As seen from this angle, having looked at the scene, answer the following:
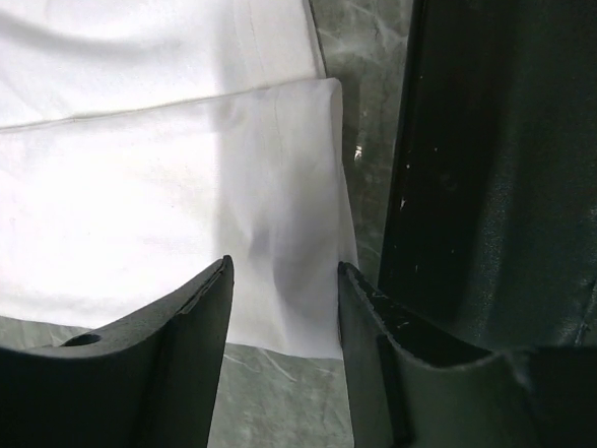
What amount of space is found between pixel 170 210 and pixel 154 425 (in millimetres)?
117

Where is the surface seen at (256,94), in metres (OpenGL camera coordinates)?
(-0.016, 0.048, -0.146)

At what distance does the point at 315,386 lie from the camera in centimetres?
17.4

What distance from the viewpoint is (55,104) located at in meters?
0.189

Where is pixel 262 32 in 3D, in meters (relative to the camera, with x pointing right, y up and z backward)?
(-0.013, 0.069, -0.141)

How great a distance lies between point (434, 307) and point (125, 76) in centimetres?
15.6

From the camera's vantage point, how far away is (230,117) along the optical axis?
152 mm

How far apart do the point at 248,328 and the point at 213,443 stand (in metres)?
0.081

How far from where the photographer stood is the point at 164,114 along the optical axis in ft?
0.543

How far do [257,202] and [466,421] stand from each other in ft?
0.397

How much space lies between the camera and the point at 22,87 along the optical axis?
194 mm

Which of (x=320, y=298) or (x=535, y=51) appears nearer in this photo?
(x=535, y=51)

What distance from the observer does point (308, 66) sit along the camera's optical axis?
0.453ft

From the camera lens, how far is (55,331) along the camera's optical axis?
237 mm

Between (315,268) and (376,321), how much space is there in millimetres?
62

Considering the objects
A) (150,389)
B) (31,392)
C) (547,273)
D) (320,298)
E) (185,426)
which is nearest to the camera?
(31,392)

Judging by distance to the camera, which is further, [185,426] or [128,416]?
[185,426]

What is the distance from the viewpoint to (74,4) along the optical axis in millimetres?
169

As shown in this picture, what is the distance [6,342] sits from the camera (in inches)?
10.29

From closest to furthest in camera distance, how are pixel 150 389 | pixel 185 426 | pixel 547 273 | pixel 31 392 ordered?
pixel 31 392 < pixel 150 389 < pixel 185 426 < pixel 547 273

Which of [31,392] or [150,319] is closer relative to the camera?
[31,392]

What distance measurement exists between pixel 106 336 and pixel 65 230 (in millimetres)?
159

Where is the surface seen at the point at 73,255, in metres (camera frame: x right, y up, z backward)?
(-0.120, -0.017, -0.212)
